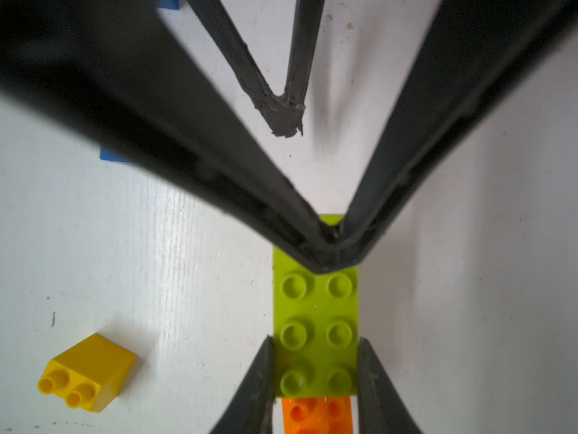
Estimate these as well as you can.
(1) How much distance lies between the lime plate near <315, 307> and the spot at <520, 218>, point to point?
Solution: Straight line: 6.7 inches.
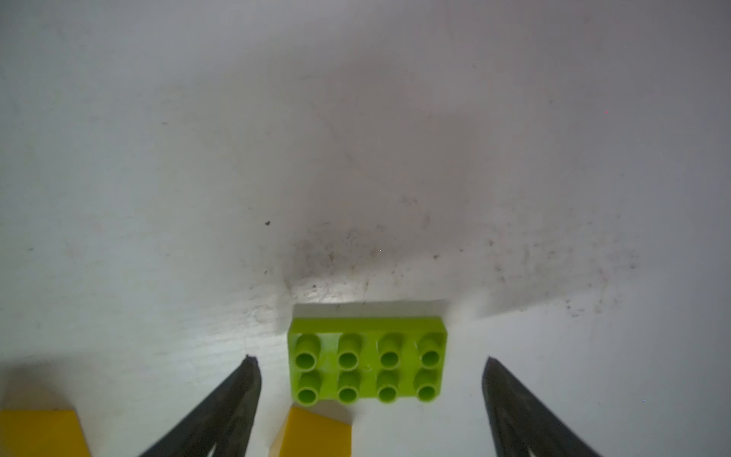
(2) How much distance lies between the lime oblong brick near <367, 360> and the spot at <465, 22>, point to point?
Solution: Straight line: 4.7 inches.
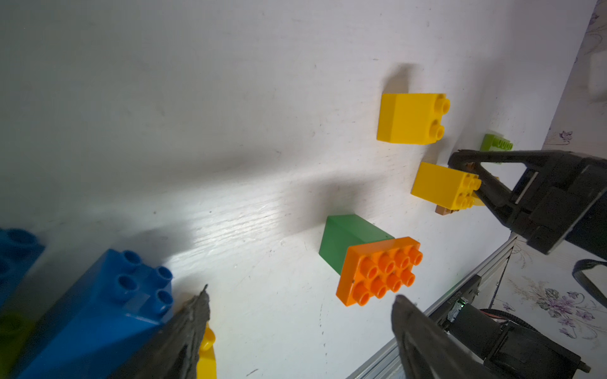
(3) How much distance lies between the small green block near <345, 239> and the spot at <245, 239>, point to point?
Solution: Straight line: 2.6 inches.
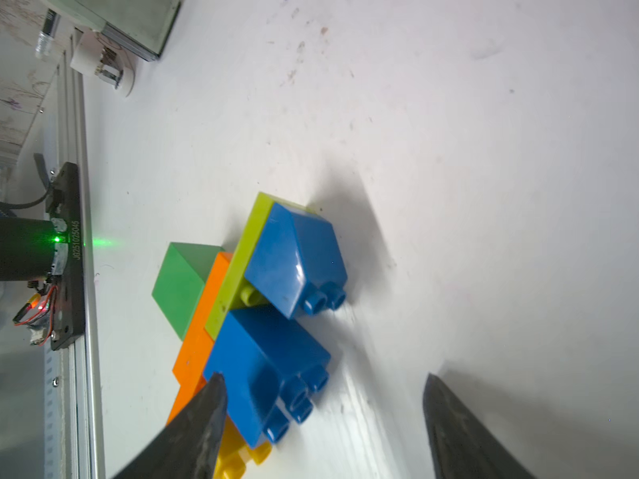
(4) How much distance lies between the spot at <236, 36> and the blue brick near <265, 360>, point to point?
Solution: Straight line: 7.5 inches.
